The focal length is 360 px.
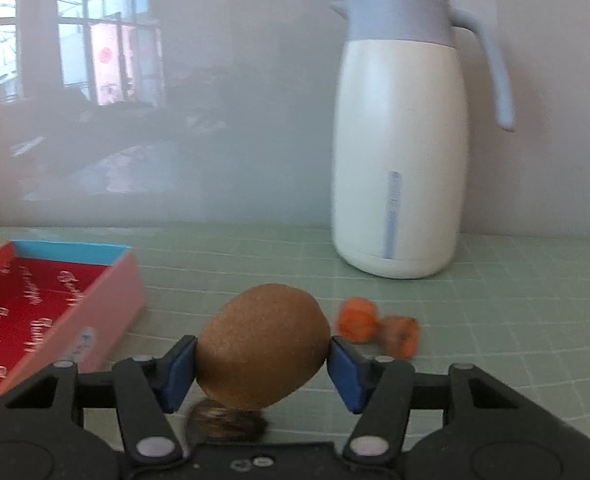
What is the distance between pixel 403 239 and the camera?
300mm

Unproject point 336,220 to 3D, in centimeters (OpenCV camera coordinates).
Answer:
(3.9, -1.9, 34.7)

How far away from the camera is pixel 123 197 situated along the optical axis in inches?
18.48

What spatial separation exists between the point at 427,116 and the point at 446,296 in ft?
0.50

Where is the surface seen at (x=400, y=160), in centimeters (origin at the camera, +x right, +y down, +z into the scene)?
(8.5, -6.3, 27.8)

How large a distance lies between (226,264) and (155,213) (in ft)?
0.59

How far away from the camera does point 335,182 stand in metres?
0.34

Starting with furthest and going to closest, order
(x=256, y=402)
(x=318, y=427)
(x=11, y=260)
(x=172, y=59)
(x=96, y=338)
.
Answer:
1. (x=172, y=59)
2. (x=11, y=260)
3. (x=96, y=338)
4. (x=318, y=427)
5. (x=256, y=402)

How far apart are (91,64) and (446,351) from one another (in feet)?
1.71

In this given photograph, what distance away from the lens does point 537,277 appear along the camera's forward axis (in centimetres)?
31.1

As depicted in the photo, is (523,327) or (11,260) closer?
(523,327)

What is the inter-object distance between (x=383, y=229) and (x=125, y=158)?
1.150ft

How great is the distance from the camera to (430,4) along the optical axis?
234 millimetres

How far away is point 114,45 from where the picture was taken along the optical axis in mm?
380

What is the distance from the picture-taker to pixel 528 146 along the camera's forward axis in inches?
14.37

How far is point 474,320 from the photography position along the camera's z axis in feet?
0.87

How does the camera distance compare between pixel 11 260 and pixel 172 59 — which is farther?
pixel 172 59

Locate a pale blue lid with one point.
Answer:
[400,8]
